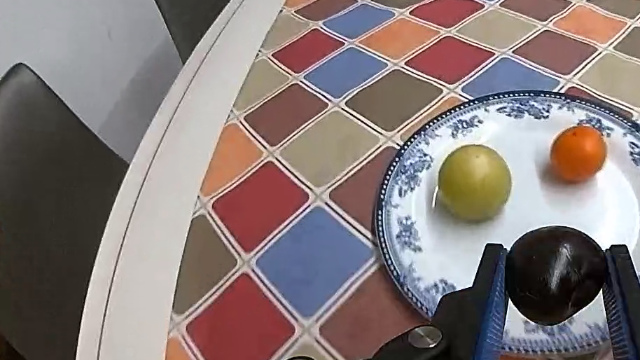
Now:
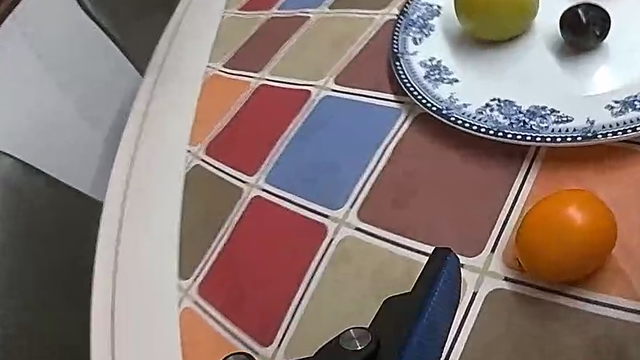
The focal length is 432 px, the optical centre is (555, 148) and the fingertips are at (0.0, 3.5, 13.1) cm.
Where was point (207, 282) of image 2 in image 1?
[195, 325]
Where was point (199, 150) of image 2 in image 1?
[207, 202]
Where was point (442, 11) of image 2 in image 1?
[431, 166]
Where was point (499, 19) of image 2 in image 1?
[470, 204]
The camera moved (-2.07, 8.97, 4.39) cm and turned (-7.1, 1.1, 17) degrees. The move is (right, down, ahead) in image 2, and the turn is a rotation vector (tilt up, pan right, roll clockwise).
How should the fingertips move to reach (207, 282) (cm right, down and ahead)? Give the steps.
Match in image 1: (195, 325)
Lens distortion: too large to triangulate
Depth by eye ≈ 16.4 cm
Right of the camera ≈ -18.4 cm
Down from the camera ≈ 7.1 cm
Offset = (right, down, depth) - fingertips = (-18.4, 7.1, 16.4) - (0.0, 3.5, 13.1) = (-18.4, 3.6, 3.3) cm
Between the fingers? no
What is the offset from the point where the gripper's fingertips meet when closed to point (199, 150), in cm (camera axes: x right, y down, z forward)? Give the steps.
Match in image 1: (207, 202)
Lens distortion: too large to triangulate
Depth by eye ≈ 22.3 cm
Right of the camera ≈ -24.7 cm
Down from the camera ≈ 0.2 cm
Offset = (right, down, depth) - fingertips = (-24.7, 0.2, 22.3) - (0.0, 3.5, 13.1) = (-24.7, -3.3, 9.2) cm
Between the fingers? no
